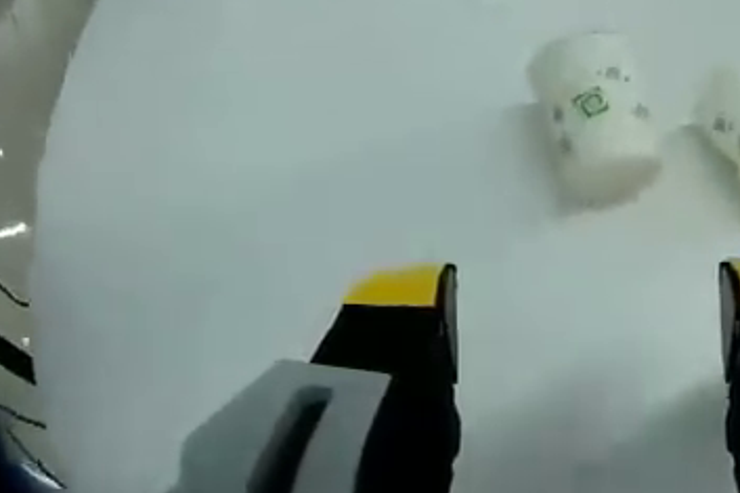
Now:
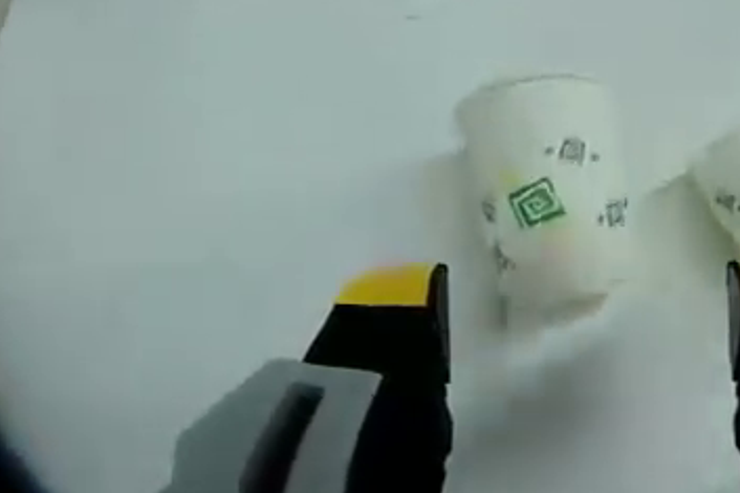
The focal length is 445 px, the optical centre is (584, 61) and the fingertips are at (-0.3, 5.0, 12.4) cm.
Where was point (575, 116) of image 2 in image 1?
[613, 56]
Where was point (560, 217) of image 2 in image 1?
[609, 110]
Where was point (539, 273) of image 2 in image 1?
[593, 150]
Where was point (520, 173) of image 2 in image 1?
[579, 88]
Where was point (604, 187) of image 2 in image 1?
[636, 96]
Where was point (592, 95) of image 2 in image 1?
[624, 47]
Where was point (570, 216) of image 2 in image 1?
[614, 110]
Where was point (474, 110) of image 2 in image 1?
[538, 62]
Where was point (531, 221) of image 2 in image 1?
[589, 113]
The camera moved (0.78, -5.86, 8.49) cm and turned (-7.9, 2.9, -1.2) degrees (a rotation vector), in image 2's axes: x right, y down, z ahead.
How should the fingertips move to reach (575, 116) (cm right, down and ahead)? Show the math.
In image 1: (613, 56)
Lens distortion: small
Corrected for the turn = (613, 56) rotated by (7.9, -2.9, 1.2) degrees = (591, -5)
Disparity in y = -5 - 116 = -121 px
Pixels from centre = -5 - 61 = -66 px
Depth = (focal length * move down - pixels from centre * move ahead) / disparity = (445 * (-5.86) - (-66) * 8.49) / (-121) = (-2607.7 - (-560.34)) / (-121) = -2047.36 / (-121) = 16.9 cm
Right of the camera = (x - centre x) * depth / focal length = (575 - 584) * 16.9 / 445 = -0.3 cm
Down from the camera = (y - centre y) * depth / focal length = (116 - 61) * 16.9 / 445 = 2.1 cm
Offset = (right, down, depth) - fingertips = (-0.3, 2.1, 16.9) - (-0.3, 5.0, 12.4) = (0.0, -2.9, 4.5) cm
Is that point where the fingertips would close? no
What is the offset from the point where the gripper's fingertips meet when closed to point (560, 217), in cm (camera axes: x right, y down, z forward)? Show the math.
In image 1: (609, 110)
Lens distortion: small
Corrected for the turn = (609, 110) rotated by (7.9, -2.9, 1.2) degrees = (586, 49)
Disparity in y = 49 - 217 = -168 px
Pixels from centre = 49 - 61 = -12 px
Depth = (focal length * move down - pixels from centre * move ahead) / disparity = (445 * (-5.86) - (-12) * 8.49) / (-168) = (-2607.7 - (-101.88)) / (-168) = -2505.82 / (-168) = 14.9 cm
Right of the camera ~ -0.8 cm
Down from the camera ~ 5.4 cm
Offset = (right, down, depth) - fingertips = (-0.8, 5.4, 14.9) - (-0.3, 5.0, 12.4) = (-0.5, 0.4, 2.5) cm
Is that point where the fingertips would close? no
